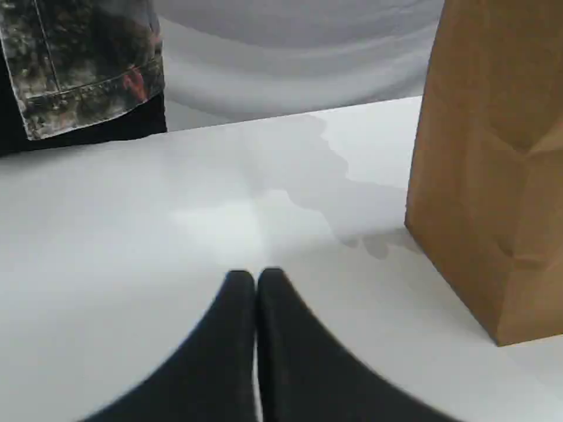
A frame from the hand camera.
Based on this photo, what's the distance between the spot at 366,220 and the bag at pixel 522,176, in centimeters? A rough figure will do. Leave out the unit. 21
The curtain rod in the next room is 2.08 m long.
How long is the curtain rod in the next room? The curtain rod in the next room is 2.08 m long.
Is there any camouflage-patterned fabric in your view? Yes, there is some camouflage-patterned fabric at the top left.
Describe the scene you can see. A mostly bare white surface fills much of the view, with a brown paper bag standing on the right. Camouflage-patterned fabric and something black are at the top left. Dark gripper fingers reach up from the bottom edge.
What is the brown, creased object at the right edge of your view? A brown paper bag.
